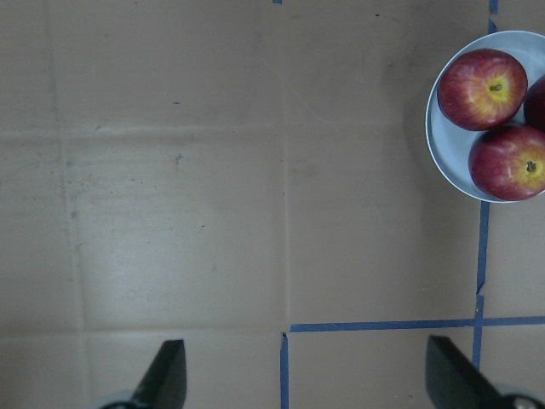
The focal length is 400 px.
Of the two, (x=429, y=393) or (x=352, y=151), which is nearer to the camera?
(x=429, y=393)

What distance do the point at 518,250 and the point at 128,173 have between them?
0.47m

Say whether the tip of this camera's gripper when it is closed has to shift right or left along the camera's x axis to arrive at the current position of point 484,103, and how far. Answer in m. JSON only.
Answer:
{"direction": "right", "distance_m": 0.187}

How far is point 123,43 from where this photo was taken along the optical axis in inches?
16.89

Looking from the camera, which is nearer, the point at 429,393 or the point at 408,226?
the point at 429,393

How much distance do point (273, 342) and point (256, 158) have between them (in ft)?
0.73

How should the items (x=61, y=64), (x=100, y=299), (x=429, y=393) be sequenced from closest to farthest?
(x=429, y=393) < (x=61, y=64) < (x=100, y=299)

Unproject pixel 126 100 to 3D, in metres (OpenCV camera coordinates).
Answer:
(-0.163, -0.117, 0.438)

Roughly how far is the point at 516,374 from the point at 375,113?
0.37 meters

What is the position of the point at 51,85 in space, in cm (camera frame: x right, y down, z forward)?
(-24.5, -13.2, 43.4)

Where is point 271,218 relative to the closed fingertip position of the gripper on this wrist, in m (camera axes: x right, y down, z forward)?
(-0.015, -0.043, 0.298)

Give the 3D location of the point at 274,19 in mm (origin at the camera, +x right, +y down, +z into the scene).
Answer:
(1, -202, 427)

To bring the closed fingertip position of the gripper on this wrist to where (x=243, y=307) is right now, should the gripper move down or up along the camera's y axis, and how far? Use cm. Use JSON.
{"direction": "down", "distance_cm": 6.4}

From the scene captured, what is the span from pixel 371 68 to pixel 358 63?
0.01 meters

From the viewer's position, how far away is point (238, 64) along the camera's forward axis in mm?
434

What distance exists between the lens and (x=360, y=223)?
461 millimetres

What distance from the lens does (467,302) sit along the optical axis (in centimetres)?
47.7

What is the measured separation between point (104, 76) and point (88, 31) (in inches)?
1.96

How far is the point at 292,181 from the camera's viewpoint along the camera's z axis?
453mm

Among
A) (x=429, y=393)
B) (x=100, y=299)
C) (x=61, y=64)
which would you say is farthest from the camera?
(x=100, y=299)

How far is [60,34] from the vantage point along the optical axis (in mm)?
427

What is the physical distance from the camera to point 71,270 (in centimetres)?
46.3

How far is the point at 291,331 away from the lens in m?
0.48

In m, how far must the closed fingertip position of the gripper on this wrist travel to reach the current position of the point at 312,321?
0.33

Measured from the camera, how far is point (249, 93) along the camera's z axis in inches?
17.25

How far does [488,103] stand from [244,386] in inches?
16.36

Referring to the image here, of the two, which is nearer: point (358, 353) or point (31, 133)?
point (31, 133)
